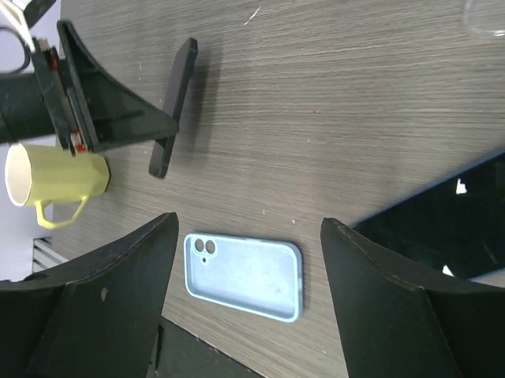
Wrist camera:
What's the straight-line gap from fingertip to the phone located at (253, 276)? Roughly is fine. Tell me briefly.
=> The phone located at (253, 276) is 7 inches away.
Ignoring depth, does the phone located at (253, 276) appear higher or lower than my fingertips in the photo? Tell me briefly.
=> The phone located at (253, 276) is lower in the photo.
